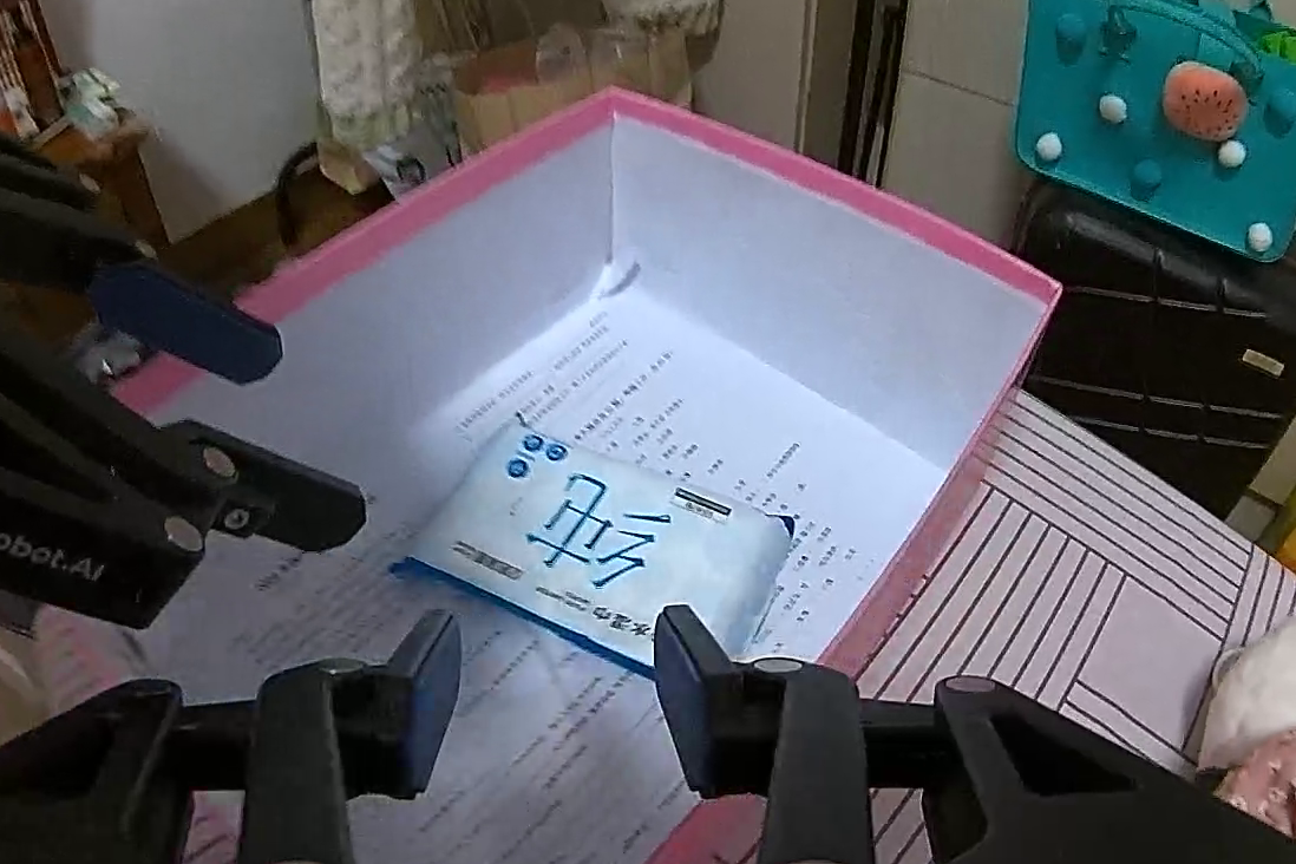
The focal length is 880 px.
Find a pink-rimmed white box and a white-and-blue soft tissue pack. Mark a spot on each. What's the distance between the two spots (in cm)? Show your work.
Pink-rimmed white box: at (804, 171), depth ≈ 30.4 cm
White-and-blue soft tissue pack: at (603, 549), depth ≈ 30.3 cm
Gap in the image plane ≈ 15.5 cm
Depth gap = 30.4 - 30.3 = 0.1 cm
Distance = √(gap in the image plane² + depth gap²) = √(15.5² + 0.1²) = 15.5 cm
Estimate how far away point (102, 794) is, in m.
0.070
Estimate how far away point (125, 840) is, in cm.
6.3
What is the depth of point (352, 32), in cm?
84.4
